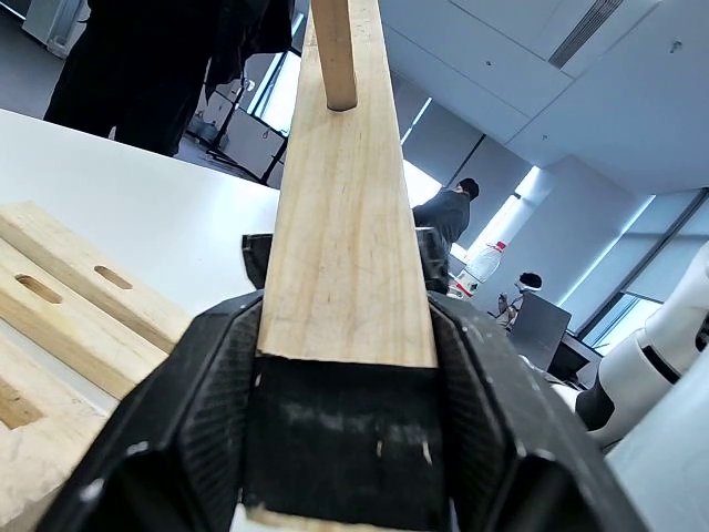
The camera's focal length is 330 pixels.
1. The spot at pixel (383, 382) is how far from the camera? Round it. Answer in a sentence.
From the lens, the spot at pixel (383, 382) is about 7 centimetres away.
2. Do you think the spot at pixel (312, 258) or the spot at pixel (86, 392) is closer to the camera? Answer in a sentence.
Checking the spot at pixel (312, 258) against the spot at pixel (86, 392), the one with less depth is the spot at pixel (312, 258).
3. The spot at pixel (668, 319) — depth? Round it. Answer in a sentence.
The picture puts the spot at pixel (668, 319) at a depth of 22 centimetres.
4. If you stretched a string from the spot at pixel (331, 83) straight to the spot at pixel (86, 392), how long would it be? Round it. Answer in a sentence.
Measured in 3D, the distance from the spot at pixel (331, 83) to the spot at pixel (86, 392) is 22 centimetres.
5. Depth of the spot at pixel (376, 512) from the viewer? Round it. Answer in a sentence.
Along the camera's viewing axis, the spot at pixel (376, 512) is 6 centimetres out.
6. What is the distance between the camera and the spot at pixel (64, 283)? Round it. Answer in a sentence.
The distance from the camera to the spot at pixel (64, 283) is 25 centimetres.
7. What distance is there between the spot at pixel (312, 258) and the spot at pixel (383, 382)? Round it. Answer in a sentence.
A string stretched from the spot at pixel (312, 258) to the spot at pixel (383, 382) would measure 4 centimetres.
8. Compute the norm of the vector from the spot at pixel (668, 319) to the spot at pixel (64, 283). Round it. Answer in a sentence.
The actual distance between the spot at pixel (668, 319) and the spot at pixel (64, 283) is close to 43 centimetres.
